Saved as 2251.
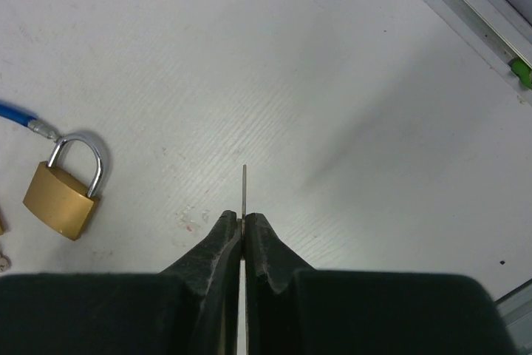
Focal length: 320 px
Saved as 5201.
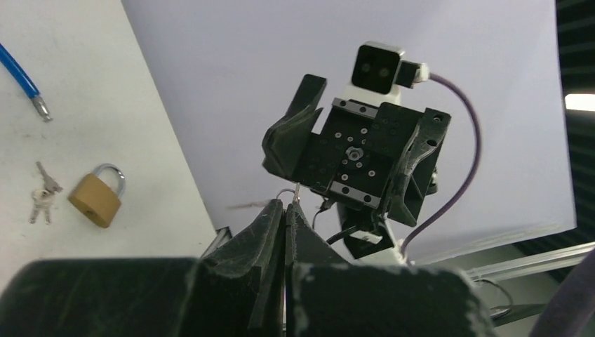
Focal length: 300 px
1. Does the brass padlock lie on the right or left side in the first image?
Left
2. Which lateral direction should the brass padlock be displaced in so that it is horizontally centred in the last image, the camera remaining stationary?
Right
